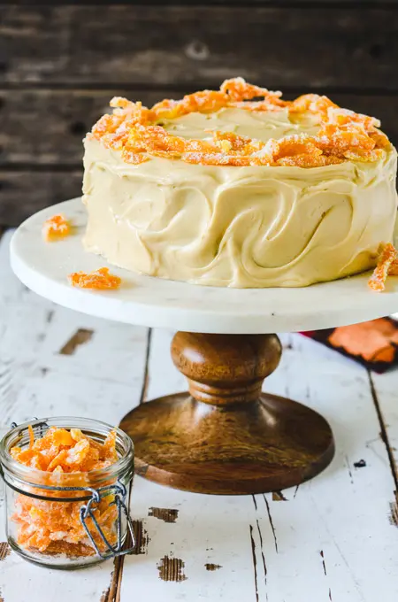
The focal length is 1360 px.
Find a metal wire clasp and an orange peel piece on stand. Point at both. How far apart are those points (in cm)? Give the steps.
Metal wire clasp: at (121, 509), depth ~ 85.1 cm
Orange peel piece on stand: at (95, 280), depth ~ 87.7 cm
Gap in the image plane ~ 14.4 cm
Depth gap = 87.7 - 85.1 = 2.6 cm
Total distance = sqrt(gap in the image plane**2 + depth gap**2) = sqrt(14.4**2 + 2.6**2) = 14.6 cm
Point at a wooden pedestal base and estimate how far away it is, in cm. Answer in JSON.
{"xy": [228, 422], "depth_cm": 98.4}
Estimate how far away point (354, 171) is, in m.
0.902
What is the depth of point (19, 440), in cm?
87.3
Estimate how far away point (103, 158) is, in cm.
92.9
